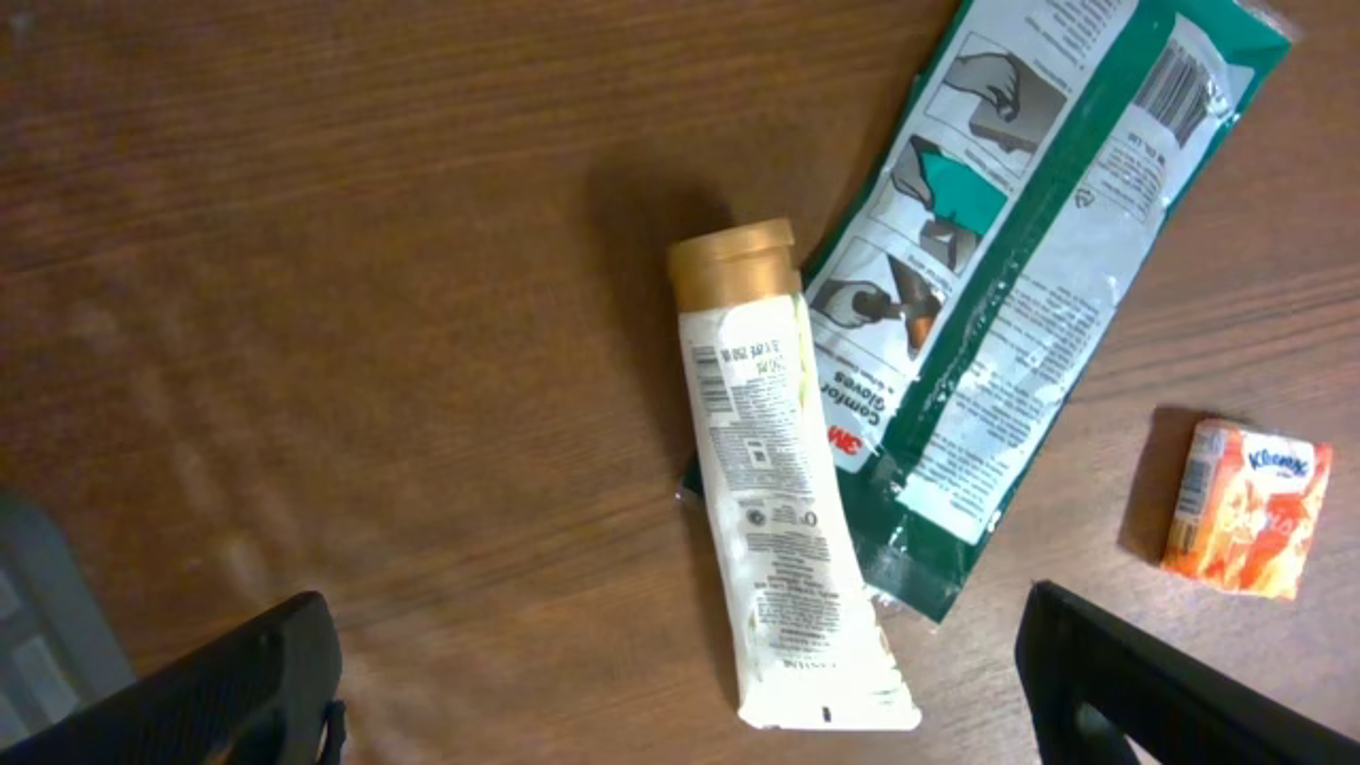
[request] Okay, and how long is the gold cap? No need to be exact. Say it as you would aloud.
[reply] Four centimetres
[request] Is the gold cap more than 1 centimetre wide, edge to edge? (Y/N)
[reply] Y
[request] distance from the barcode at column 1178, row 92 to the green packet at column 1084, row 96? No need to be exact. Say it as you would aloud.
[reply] Five centimetres
